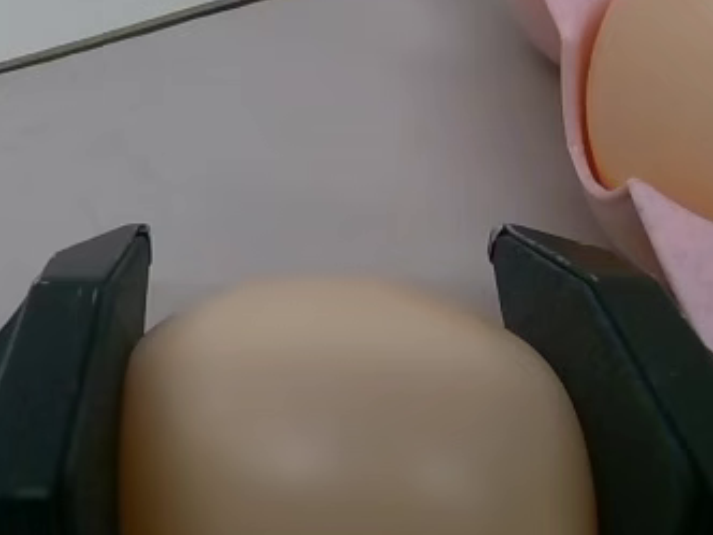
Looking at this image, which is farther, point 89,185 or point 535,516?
point 89,185

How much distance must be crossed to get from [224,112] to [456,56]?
4.3 cm

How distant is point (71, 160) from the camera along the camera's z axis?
0.13 metres

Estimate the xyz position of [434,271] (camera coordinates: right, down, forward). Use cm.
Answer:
(1.1, 0.0, 12.4)

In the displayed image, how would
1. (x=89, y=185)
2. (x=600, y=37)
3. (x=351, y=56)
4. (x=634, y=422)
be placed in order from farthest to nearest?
(x=351, y=56), (x=89, y=185), (x=600, y=37), (x=634, y=422)

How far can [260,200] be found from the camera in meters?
0.13

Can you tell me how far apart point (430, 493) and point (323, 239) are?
58 mm

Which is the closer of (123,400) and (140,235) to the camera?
(123,400)

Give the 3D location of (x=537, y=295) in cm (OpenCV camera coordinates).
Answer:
(2.0, 0.3, 9.7)

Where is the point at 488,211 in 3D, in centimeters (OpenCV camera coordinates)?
(2.0, -0.9, 13.1)

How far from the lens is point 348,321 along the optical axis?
8.2 cm

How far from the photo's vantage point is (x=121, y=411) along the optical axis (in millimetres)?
80

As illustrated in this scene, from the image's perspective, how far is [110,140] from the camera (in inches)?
5.15

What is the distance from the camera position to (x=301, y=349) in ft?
0.26

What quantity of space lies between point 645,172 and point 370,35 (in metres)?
0.07

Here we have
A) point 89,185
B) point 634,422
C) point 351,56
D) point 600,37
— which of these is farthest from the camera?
point 351,56

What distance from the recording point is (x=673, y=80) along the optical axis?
0.10m

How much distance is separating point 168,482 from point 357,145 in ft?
0.25

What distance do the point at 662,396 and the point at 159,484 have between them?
0.04 m

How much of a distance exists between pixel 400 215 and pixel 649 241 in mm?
45

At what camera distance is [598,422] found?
0.08 m

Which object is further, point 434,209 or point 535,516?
point 434,209

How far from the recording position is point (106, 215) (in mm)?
123
